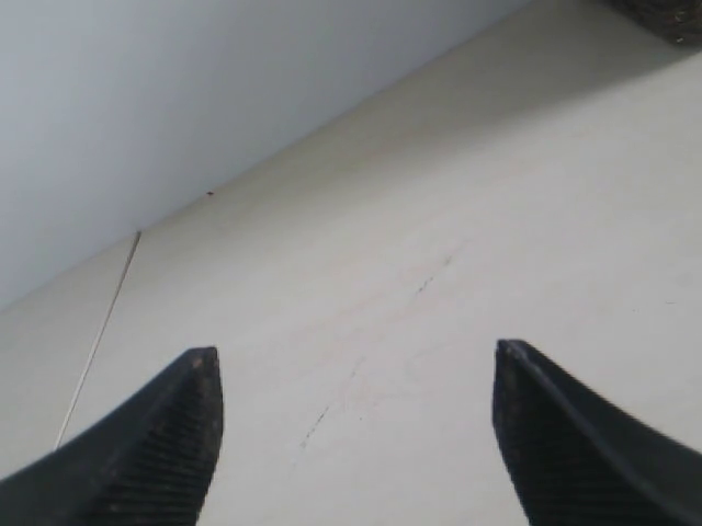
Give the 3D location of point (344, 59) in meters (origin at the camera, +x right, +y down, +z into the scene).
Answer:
(-0.005, -0.206, 0.622)

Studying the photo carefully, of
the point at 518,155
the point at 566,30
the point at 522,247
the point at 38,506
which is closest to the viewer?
the point at 38,506

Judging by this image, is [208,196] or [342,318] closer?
[342,318]

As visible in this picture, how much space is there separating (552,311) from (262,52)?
0.44m

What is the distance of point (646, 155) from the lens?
35.5 centimetres

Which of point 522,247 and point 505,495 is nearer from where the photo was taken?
point 505,495

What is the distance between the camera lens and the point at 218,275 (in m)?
0.54

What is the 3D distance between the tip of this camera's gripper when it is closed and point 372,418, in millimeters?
213

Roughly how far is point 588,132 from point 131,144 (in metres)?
0.51

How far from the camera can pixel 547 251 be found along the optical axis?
1.115 feet

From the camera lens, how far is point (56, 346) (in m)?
0.62

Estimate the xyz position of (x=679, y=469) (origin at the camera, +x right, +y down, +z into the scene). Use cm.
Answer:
(4.2, 2.9, 6.9)

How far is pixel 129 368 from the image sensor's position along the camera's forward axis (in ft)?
1.64

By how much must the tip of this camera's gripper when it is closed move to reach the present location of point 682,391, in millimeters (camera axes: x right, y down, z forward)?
(146, 36, 122)

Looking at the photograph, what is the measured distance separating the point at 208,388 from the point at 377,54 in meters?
0.57

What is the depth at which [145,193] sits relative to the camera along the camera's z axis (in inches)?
27.53

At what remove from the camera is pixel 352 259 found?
1.450 ft

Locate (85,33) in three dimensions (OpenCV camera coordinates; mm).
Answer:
(-275, -214, 569)

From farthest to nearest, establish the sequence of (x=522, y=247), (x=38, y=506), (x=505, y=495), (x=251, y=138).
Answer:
(x=251, y=138), (x=522, y=247), (x=505, y=495), (x=38, y=506)

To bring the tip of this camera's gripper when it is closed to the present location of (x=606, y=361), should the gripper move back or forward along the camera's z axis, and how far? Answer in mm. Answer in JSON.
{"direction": "forward", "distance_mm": 150}

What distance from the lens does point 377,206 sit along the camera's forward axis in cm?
47.8

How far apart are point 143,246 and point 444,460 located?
53.9 cm

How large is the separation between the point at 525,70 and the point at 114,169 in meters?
0.49

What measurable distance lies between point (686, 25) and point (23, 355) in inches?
29.30

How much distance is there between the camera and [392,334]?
0.36m

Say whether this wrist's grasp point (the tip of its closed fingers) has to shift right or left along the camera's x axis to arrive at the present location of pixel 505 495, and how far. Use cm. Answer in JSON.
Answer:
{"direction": "right", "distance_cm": 7.0}

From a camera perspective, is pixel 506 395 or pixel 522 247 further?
pixel 522 247
